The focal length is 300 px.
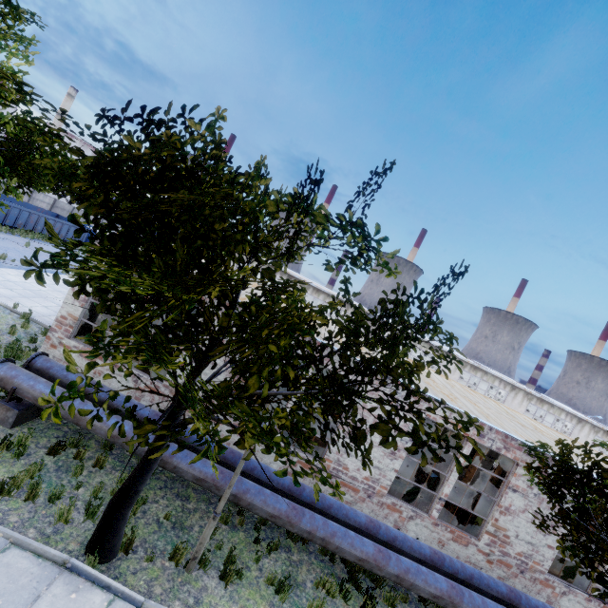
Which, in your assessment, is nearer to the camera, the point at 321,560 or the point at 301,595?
the point at 301,595

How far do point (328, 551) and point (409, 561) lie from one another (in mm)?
2125

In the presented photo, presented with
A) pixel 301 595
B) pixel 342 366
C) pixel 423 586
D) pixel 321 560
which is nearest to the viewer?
pixel 342 366

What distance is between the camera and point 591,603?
1073cm

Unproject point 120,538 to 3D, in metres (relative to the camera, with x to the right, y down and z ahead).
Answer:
(-3.49, 4.45, 5.78)

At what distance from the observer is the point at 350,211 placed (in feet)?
14.0

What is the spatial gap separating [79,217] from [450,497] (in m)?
19.9

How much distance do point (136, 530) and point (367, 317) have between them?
6330 mm

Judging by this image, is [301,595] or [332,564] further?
[332,564]

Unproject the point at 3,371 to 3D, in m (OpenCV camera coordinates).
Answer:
(-7.41, 1.67, 7.49)

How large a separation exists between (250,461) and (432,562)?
5.78 m

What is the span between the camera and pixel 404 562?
7578 mm

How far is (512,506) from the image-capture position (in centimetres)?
1073

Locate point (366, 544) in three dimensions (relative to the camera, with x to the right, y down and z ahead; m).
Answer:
(1.55, 5.99, 7.57)

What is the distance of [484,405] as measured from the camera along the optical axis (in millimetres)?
13781

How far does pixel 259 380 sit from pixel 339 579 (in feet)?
24.9

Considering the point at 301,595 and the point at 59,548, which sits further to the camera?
the point at 301,595

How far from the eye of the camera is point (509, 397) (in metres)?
32.9

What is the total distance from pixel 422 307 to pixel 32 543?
303 inches

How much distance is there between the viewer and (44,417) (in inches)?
131

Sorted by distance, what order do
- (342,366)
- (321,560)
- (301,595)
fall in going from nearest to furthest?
(342,366) < (301,595) < (321,560)

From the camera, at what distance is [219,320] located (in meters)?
3.87

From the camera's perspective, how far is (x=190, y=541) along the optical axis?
6.88m
